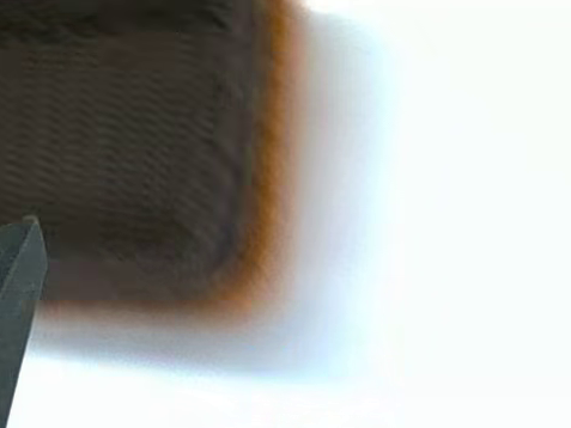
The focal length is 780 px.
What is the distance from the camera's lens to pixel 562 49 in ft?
1.180

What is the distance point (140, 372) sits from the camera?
1.192 feet

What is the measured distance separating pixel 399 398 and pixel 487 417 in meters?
0.038

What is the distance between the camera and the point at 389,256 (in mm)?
356

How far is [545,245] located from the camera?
0.346 metres

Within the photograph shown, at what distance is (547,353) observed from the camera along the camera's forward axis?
0.339 metres

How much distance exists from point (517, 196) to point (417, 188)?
43 millimetres

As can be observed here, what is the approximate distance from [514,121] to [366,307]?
0.105 metres

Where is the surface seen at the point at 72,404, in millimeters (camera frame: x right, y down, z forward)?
(-105, 93, 366)

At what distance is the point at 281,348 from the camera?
356mm

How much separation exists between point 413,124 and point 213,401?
156mm

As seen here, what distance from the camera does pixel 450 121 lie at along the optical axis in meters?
0.361

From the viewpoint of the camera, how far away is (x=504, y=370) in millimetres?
340

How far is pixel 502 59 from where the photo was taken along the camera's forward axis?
0.363 meters

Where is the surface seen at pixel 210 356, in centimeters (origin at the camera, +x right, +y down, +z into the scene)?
(-3.6, 6.7, 36.0)

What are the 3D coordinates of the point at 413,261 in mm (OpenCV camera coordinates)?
(56, 21, 354)

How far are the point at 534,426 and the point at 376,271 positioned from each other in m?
0.095
